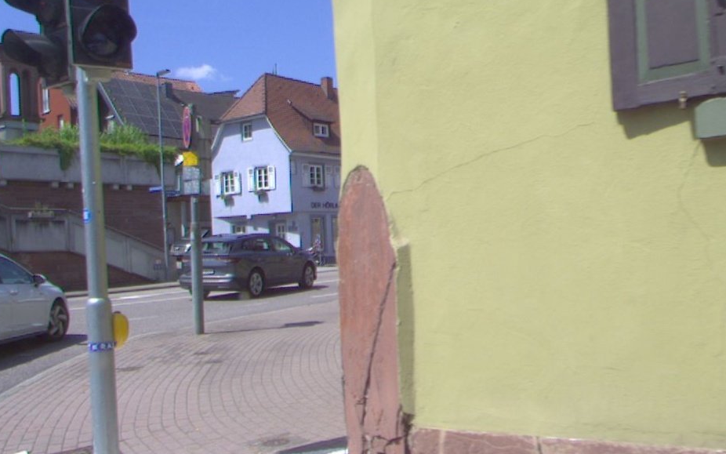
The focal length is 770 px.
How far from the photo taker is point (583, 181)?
2959 millimetres

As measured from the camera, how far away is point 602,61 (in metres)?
2.91

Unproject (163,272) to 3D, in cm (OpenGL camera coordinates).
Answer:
(-790, -178, -3277)

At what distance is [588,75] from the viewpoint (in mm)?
2953

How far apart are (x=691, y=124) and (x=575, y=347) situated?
950 mm

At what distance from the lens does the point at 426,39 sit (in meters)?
3.44

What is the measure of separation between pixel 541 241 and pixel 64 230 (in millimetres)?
29006

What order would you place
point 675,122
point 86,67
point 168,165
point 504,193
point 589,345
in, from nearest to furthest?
point 675,122 < point 589,345 < point 504,193 < point 86,67 < point 168,165

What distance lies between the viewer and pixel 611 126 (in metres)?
2.87

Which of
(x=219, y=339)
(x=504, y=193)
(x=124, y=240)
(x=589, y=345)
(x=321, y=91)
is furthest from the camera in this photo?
(x=321, y=91)

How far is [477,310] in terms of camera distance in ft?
10.7

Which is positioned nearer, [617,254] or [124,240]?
[617,254]

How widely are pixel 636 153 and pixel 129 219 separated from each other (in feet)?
112

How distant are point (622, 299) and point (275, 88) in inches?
1670

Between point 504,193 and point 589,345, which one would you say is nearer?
point 589,345

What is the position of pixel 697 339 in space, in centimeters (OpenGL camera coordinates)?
(122, -39, -266)

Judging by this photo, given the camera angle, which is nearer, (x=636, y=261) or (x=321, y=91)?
(x=636, y=261)

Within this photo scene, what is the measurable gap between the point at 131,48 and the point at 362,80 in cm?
140

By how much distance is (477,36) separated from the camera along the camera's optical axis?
3.29 m

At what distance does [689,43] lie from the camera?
2.62 meters

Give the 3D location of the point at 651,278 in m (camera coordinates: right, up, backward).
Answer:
(1.09, -0.19, -2.79)

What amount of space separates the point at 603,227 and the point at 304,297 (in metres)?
17.3

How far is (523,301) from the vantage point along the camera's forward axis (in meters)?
3.14
